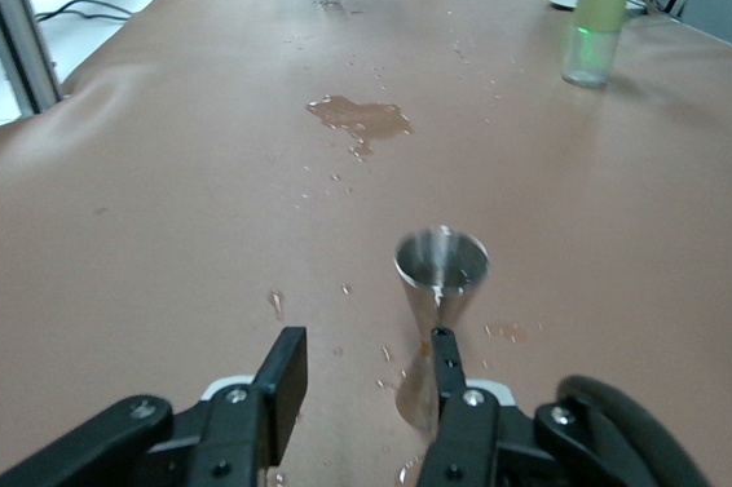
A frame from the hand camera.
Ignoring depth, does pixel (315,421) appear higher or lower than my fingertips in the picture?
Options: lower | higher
lower
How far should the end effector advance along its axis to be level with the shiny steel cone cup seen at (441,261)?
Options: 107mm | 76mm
107mm
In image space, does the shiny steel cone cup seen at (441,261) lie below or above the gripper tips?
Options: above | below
above
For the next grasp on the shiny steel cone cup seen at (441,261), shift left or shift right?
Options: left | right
right
